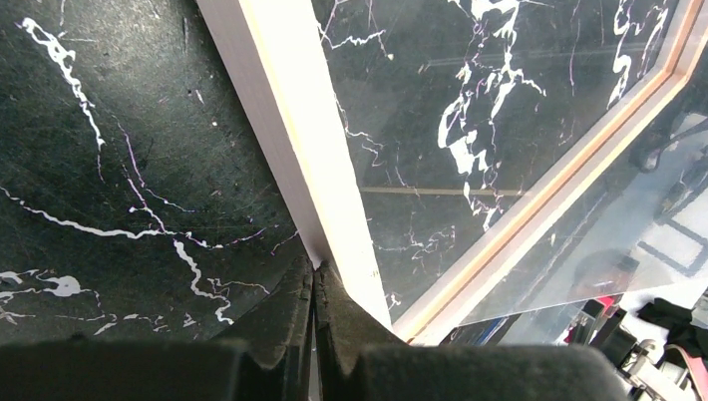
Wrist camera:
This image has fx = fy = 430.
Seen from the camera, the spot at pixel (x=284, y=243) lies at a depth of 14.7 cm.
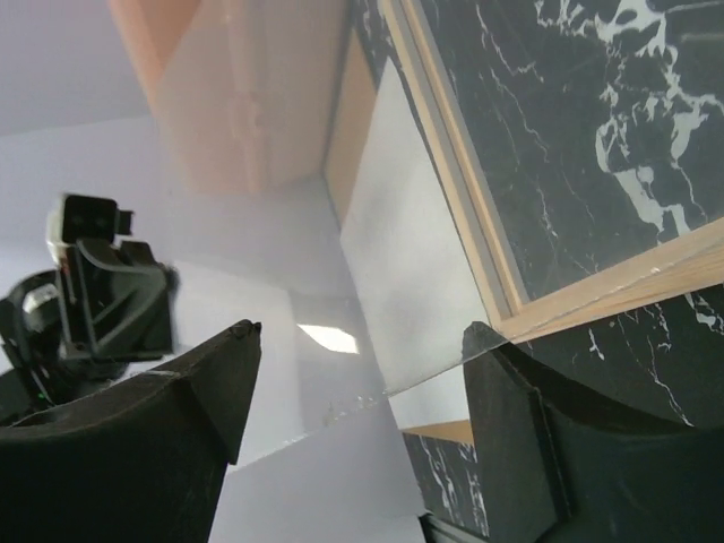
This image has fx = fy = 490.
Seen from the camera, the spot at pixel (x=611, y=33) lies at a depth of 18.8 cm.
